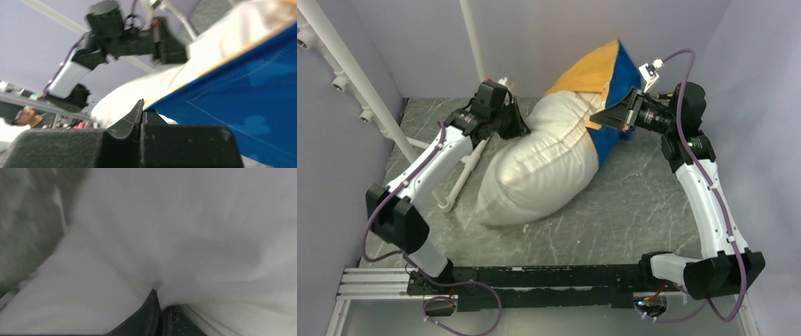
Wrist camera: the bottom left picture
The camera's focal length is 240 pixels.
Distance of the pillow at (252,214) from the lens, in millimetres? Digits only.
175
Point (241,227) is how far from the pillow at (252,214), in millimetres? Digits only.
13
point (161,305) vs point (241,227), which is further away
point (241,227)
